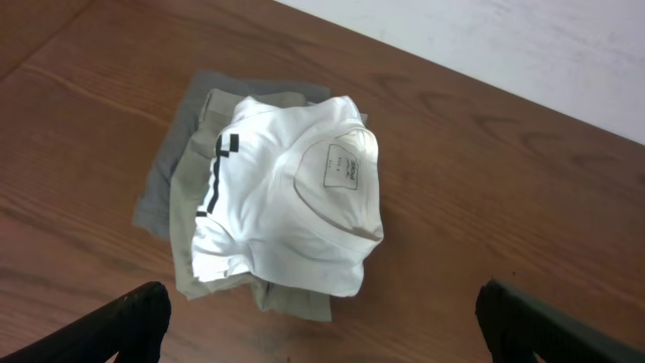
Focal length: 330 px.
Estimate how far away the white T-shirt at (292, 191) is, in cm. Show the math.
Physical size ≈ 20.7 cm
Edge pixels: (282, 284), (302, 107)
Size in the image = sqrt((302 - 282)^2 + (284 - 107)^2) = 178 px
Depth = focal length * physical size / size in the image = 330 * 20.7 / 178 = 38.4 cm
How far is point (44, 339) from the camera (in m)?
0.061
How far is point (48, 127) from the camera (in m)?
0.456
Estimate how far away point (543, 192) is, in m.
0.556
